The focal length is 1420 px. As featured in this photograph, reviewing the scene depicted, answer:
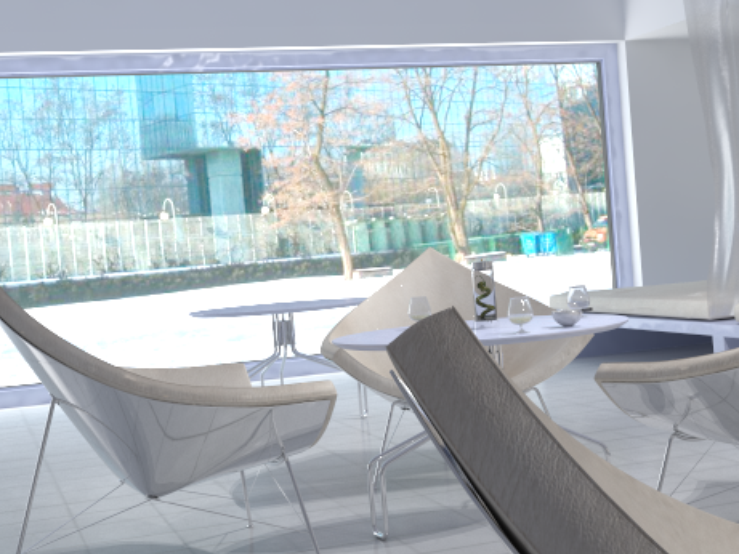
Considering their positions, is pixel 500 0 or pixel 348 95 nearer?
pixel 500 0

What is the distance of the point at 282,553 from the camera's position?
3.78 metres

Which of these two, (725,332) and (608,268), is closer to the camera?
(725,332)

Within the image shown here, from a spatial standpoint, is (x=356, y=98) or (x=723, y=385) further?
(x=356, y=98)

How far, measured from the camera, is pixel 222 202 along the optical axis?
10395mm

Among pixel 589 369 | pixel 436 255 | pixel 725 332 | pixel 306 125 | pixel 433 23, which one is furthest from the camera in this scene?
pixel 306 125

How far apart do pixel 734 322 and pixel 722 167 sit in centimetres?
72

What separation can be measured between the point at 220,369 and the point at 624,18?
5820 mm

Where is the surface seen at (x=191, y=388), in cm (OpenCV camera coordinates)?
(-41, 26, 338)

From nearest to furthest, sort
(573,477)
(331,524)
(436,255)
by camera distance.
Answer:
(573,477) → (331,524) → (436,255)

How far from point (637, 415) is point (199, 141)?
24.0 ft

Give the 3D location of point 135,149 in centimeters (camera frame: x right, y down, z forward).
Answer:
(-162, -89, 1023)

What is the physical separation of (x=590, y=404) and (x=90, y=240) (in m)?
4.92

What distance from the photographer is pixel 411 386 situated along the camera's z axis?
81 centimetres

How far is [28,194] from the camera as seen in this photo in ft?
33.0

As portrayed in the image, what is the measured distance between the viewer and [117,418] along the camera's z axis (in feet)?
11.3

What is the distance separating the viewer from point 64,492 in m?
5.15

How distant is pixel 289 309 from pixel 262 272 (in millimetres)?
4319

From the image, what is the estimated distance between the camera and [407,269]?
523 centimetres

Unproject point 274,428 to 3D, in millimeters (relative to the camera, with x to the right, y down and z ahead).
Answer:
(-225, 366, 3488)

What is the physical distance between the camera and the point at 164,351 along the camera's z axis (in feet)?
33.8

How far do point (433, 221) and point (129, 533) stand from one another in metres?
6.77

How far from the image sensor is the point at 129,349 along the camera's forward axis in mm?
10228
